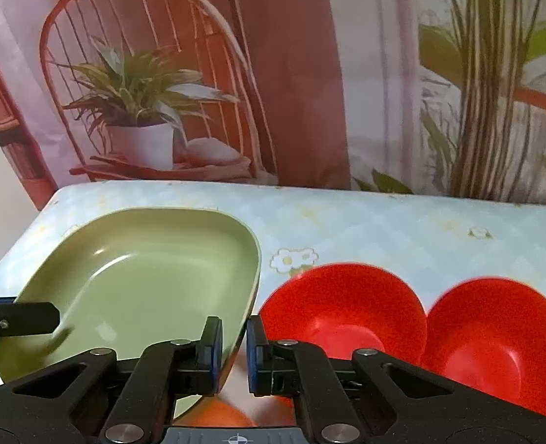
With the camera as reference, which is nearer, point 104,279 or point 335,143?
point 104,279

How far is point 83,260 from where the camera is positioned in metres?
0.203

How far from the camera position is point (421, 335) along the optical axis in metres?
0.210

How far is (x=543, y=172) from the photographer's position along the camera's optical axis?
1.191 feet

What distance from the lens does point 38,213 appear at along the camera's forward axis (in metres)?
1.018

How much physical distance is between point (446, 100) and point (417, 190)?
0.453 ft

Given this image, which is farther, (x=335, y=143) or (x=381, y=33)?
(x=335, y=143)

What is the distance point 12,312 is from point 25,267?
34.7 centimetres

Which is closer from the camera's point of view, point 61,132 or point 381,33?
point 381,33

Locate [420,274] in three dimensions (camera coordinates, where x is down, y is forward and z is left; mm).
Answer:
(47, 318, -137)

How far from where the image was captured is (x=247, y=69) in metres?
0.440

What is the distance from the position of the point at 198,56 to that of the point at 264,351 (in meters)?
0.443

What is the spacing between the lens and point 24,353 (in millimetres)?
157

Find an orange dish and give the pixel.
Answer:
(221, 414)

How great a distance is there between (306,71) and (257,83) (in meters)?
0.070

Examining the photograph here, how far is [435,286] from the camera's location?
305 mm

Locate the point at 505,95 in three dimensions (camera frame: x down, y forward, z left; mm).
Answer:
(-145, 338, -267)

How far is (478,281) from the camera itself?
0.784 feet
